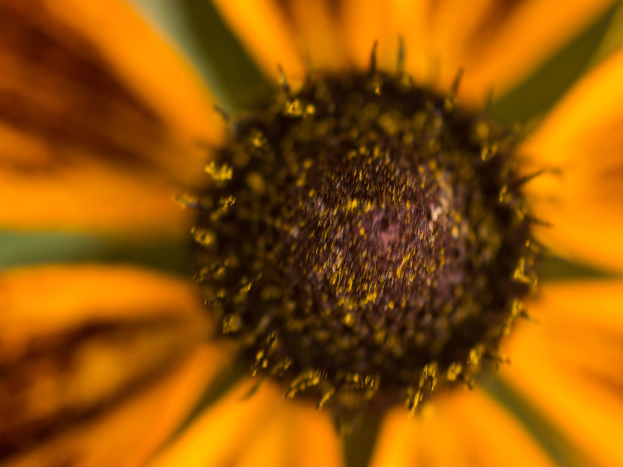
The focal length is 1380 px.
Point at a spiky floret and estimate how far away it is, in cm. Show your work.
Position in the image: (365, 241)
Edges: (233, 133), (500, 357)
Span in pixels = √((500 - 233)² + (357 - 133)²) = 349 px
Physical span ≈ 1.7 cm
Depth = focal length × physical span / span in pixels = 1380 × 1.7 / 349 = 6.7 cm
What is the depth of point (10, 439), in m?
0.066
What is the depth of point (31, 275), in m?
0.067
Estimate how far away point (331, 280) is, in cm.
6.3
